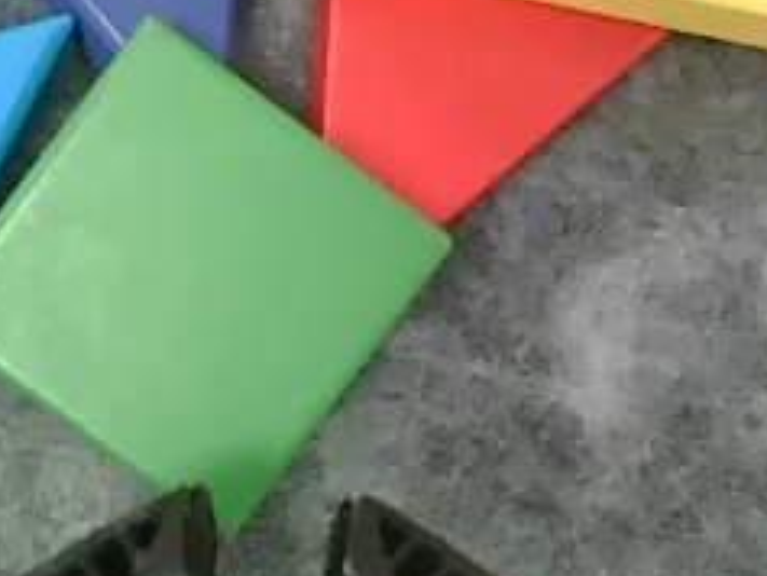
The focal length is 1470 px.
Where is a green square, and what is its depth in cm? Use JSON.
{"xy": [195, 276], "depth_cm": 13.3}
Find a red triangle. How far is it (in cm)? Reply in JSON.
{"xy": [444, 82], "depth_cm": 15.0}
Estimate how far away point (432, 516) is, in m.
0.150
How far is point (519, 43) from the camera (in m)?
0.152
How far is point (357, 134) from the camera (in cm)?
14.7
